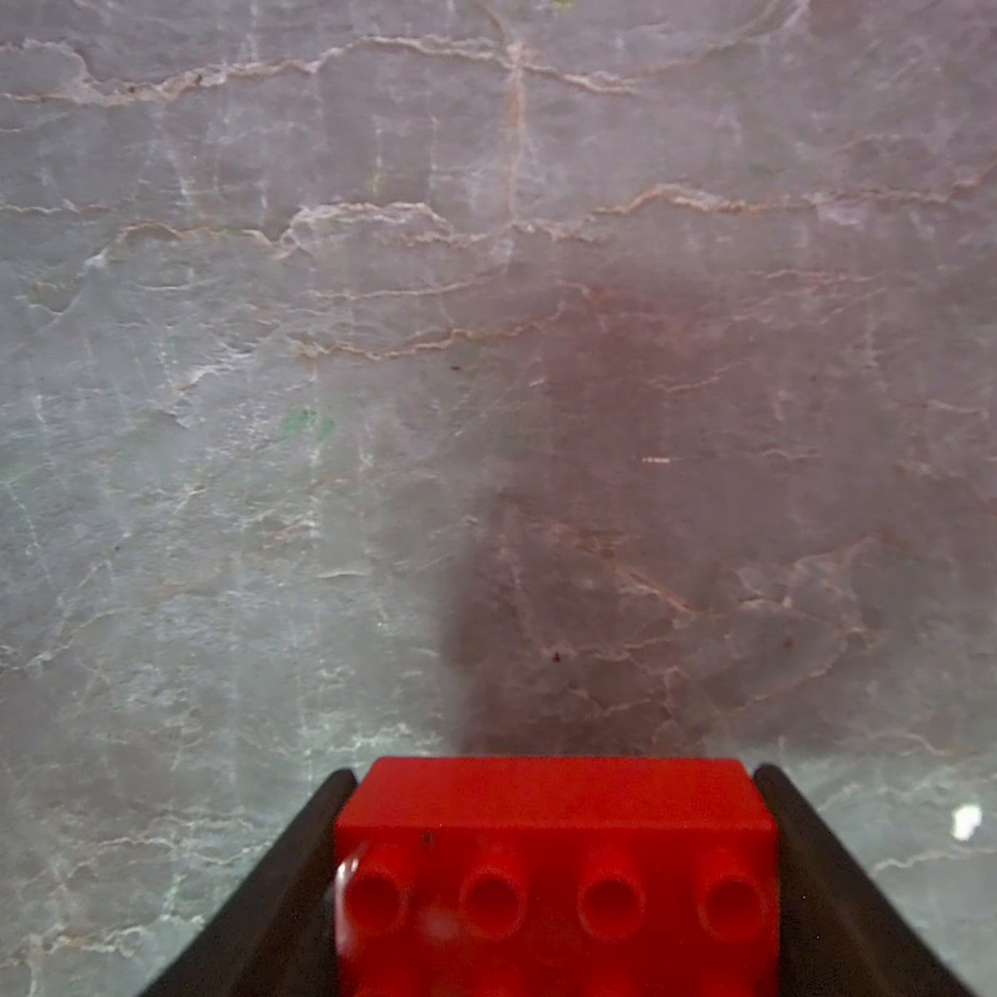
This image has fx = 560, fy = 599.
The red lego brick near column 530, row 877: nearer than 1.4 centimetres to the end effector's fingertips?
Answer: No.
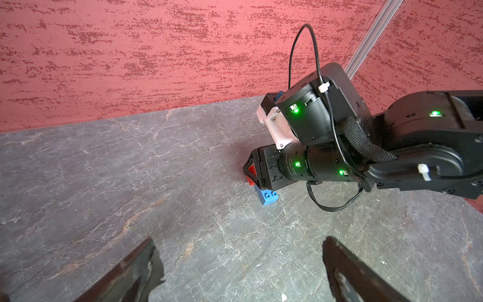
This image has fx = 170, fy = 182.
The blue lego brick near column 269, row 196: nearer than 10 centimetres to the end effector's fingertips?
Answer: No.
